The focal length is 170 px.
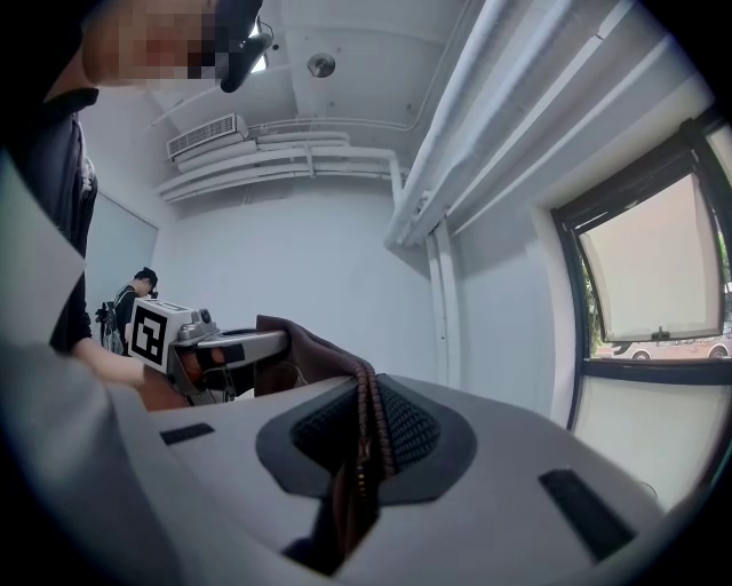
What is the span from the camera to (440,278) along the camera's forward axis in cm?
134.7

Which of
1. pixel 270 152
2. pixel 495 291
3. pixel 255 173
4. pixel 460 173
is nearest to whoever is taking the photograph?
pixel 460 173

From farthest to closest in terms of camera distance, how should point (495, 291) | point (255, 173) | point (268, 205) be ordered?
point (268, 205)
point (255, 173)
point (495, 291)

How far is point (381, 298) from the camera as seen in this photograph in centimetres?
166.2

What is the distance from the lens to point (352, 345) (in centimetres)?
156.6

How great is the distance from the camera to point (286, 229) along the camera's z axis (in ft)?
5.58

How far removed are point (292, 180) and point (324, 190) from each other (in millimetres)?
457

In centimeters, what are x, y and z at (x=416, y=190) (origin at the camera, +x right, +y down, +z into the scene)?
(28.5, -58.5, 91.0)

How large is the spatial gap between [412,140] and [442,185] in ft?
4.39

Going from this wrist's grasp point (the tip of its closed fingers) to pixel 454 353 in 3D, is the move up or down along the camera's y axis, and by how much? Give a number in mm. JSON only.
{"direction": "down", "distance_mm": 411}

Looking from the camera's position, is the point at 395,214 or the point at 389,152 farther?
the point at 389,152

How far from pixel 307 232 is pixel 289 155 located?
0.79 metres

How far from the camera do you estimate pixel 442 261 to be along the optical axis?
4.084 feet

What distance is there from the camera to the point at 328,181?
184.3cm

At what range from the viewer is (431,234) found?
4.597 ft

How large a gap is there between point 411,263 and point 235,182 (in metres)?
2.14

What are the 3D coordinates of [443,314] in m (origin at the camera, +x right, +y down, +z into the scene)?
(0.598, 0.186, 1.309)

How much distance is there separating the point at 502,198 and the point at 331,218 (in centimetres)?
155.3

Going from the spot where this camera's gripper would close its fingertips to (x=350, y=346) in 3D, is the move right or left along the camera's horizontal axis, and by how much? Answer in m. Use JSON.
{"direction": "left", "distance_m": 0.155}

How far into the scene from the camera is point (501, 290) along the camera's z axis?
93.5 centimetres

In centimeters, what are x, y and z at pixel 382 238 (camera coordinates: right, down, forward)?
(15.3, -54.8, 177.1)

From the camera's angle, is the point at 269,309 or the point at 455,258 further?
the point at 269,309

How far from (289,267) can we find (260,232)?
22.33 inches

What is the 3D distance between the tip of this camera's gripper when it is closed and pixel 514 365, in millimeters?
1194

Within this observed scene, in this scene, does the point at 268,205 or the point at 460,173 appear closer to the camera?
the point at 460,173

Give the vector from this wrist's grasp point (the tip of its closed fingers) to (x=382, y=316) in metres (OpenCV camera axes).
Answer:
(0.146, 0.191, 1.526)

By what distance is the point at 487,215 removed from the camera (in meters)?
0.99
